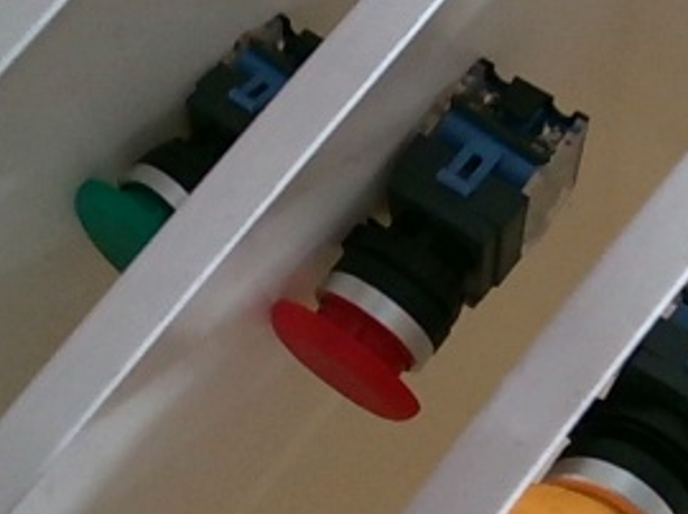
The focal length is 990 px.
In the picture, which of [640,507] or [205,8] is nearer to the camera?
[640,507]

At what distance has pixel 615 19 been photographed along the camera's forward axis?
0.864 ft

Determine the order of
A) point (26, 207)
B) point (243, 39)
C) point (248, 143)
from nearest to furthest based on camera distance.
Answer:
1. point (248, 143)
2. point (26, 207)
3. point (243, 39)

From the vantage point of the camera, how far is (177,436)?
0.207m

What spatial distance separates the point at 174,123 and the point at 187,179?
0.019m

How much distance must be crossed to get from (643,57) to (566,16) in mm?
49

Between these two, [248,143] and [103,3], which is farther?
[103,3]

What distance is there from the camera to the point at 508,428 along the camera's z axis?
0.152 m

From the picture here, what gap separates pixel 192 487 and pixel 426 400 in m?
0.109

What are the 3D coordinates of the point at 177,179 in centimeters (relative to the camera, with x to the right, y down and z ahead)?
(-4.2, -2.0, 25.2)

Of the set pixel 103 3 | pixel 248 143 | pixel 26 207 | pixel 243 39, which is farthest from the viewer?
pixel 243 39

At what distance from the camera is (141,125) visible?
0.252 m

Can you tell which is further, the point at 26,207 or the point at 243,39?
the point at 243,39

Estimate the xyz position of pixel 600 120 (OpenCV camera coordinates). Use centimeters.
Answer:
(8.1, -4.3, 30.8)

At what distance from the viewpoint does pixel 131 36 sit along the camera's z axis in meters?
0.228

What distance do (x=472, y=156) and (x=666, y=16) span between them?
0.081 m

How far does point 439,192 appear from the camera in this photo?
210mm

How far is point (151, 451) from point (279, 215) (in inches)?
2.28

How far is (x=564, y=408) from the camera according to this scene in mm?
152

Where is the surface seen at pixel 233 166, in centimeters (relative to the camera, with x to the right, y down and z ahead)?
(-1.9, -1.6, 17.5)

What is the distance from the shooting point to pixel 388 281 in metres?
0.215

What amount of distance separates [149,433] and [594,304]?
0.091 metres

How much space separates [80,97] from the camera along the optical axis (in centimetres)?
22.7
